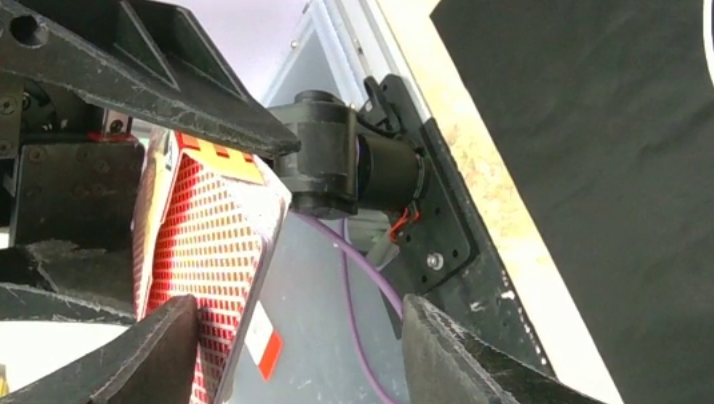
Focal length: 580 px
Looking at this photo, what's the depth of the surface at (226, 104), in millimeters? 178 millimeters
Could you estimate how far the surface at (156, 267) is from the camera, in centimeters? 16.8 centimeters
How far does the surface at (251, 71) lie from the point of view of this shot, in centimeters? 76.1 centimeters
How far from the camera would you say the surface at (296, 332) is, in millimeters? 651 millimeters
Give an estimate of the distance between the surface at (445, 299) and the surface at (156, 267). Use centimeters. 33.5 centimeters
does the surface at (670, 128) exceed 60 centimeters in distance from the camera nope
